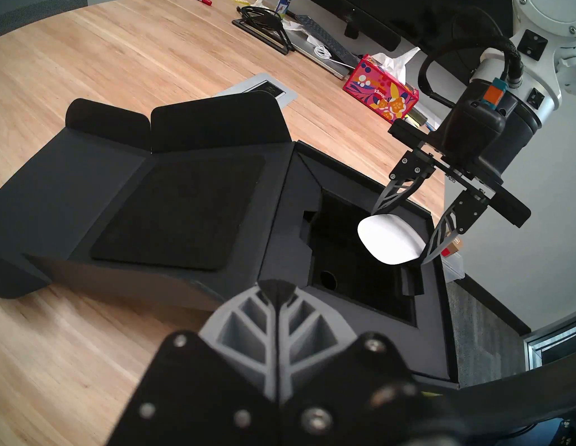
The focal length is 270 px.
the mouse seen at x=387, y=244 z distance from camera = 26 cm
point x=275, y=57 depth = 82 cm
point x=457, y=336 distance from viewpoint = 156 cm
